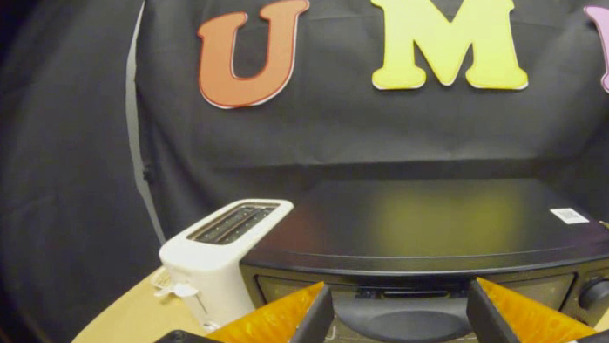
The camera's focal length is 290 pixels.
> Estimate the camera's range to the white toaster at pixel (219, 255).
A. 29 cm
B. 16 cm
A
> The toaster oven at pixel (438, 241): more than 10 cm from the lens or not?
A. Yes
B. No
A
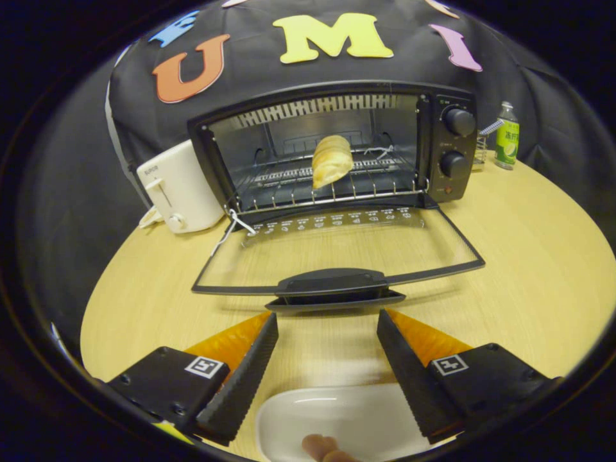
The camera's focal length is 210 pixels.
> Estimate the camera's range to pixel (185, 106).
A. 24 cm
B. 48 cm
B
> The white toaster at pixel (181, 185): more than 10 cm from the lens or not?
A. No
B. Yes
B
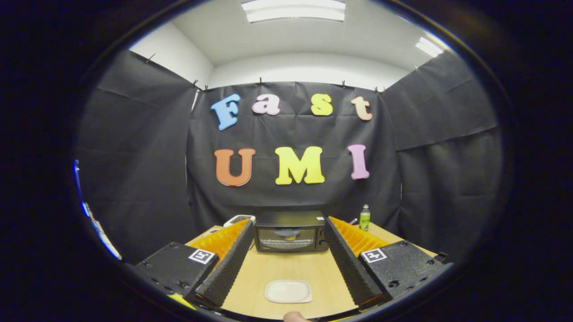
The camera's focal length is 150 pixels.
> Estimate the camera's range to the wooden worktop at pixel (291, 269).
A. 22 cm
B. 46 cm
B
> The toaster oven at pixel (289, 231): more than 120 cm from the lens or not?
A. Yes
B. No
B
